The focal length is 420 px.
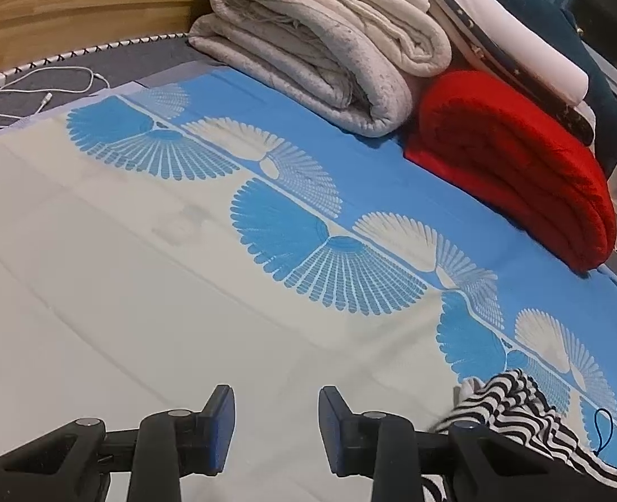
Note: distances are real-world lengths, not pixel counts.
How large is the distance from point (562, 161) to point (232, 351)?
0.79m

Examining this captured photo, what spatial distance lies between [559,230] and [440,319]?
1.850ft

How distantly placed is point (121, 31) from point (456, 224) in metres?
0.82

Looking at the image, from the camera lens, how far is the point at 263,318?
0.41 m

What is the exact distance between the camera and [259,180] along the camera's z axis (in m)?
0.59

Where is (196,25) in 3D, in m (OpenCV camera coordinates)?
(-0.267, -0.574, 0.917)

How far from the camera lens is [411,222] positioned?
0.69 metres

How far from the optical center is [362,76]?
32.09 inches

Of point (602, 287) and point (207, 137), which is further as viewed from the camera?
point (602, 287)

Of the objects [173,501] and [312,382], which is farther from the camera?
[312,382]

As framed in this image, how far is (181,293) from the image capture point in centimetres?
39.2

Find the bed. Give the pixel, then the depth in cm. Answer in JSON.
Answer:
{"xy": [66, 278], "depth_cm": 34.7}

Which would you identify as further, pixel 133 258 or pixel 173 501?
pixel 133 258

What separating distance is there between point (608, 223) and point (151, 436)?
40.97 inches

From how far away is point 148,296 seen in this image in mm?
373

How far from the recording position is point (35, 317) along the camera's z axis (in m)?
0.30

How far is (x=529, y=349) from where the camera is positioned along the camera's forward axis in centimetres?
56.4

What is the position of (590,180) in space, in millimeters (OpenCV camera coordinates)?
(623, -171, 765)
